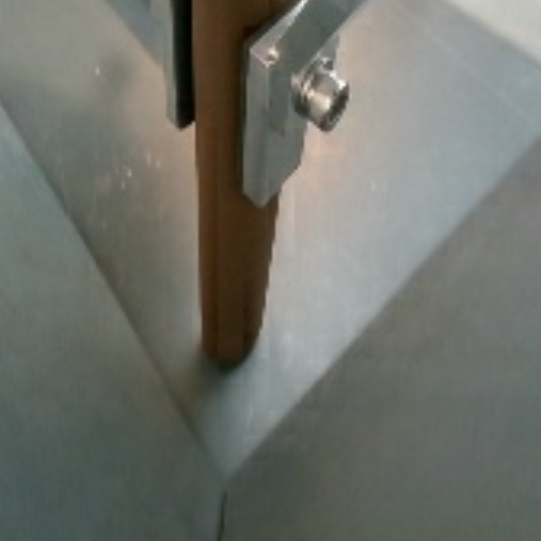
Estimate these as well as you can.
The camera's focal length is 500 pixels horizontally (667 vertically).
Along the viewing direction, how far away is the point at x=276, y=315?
9.7 inches, roughly.
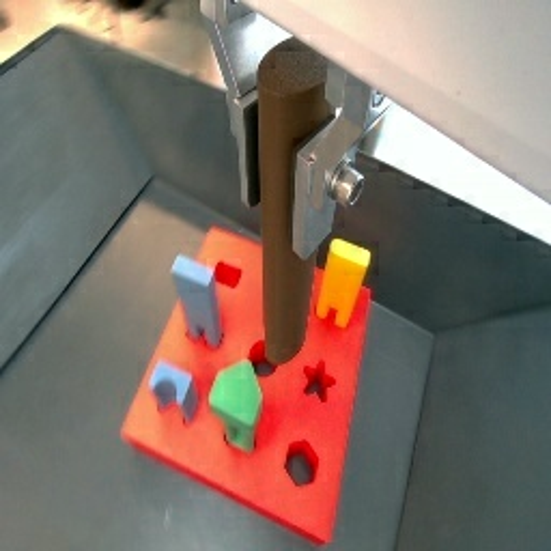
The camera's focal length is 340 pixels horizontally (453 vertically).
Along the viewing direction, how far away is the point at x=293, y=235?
5.8 inches, roughly.
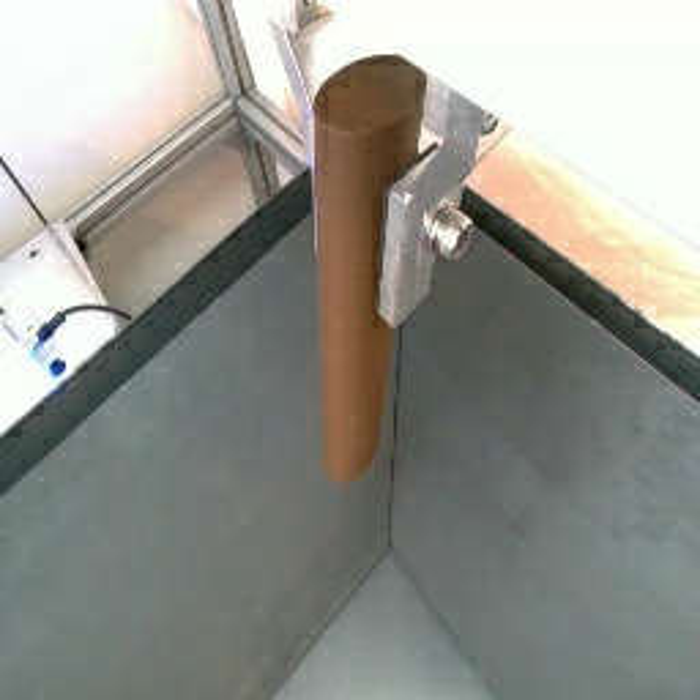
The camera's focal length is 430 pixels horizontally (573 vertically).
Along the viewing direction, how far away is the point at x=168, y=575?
11.5 inches, roughly.
